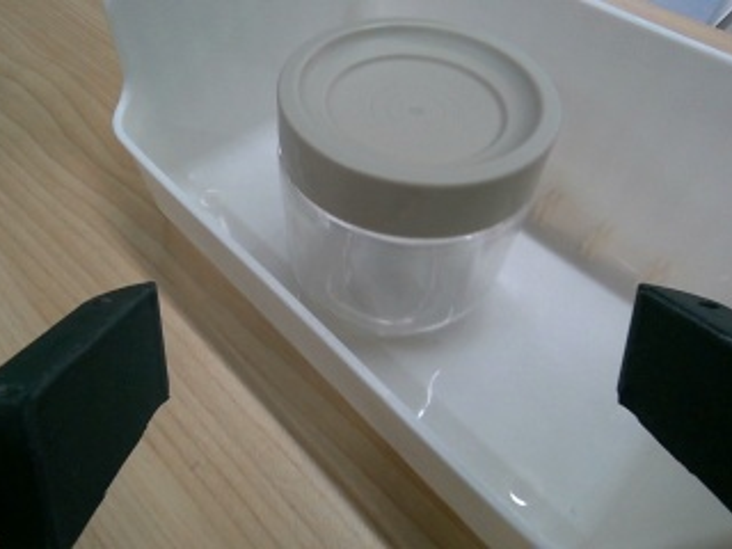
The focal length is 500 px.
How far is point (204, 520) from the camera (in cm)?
15.4
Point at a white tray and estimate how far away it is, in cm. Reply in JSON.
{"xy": [685, 202], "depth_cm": 18.0}
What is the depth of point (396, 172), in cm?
11.9
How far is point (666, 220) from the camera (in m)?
0.187
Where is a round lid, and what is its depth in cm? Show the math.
Pixel: (419, 108)
Opposite edges: (280, 129), (557, 129)
Size in pixels = 557 − 280 = 277 px
Actual size ≈ 7.3 cm
Distance = focal length × actual size / size in pixels = 500 × 7.3 / 277 = 13.2 cm
